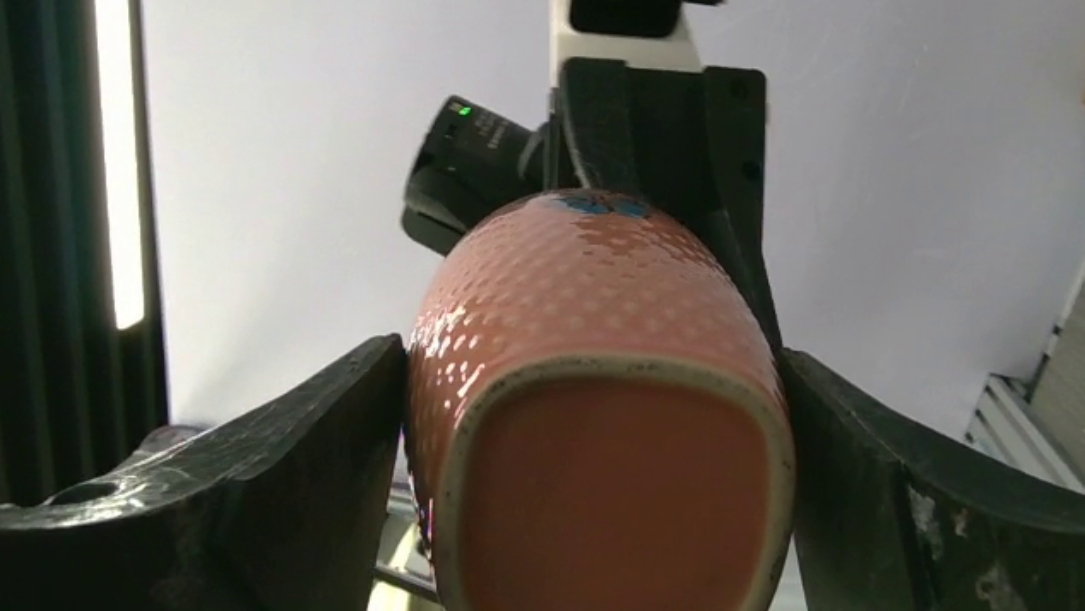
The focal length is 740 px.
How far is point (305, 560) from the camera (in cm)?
9.6
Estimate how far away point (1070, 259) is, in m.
0.728
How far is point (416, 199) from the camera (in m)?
0.335
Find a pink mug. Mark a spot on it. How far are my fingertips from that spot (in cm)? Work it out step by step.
Where the fingertips would meet: pixel (589, 358), depth ≈ 14.9 cm
Pink mug: pixel (598, 427), depth ≈ 11.1 cm
Ahead = object depth - fingertip depth = 11.1 - 14.9 = -3.8 cm
Right of the fingertips ≈ 0.2 cm
Down from the fingertips ≈ 0.6 cm
Distance = √(ahead² + right² + down²) = √((-3.8)² + 0.2² + 0.6²) = 3.9 cm
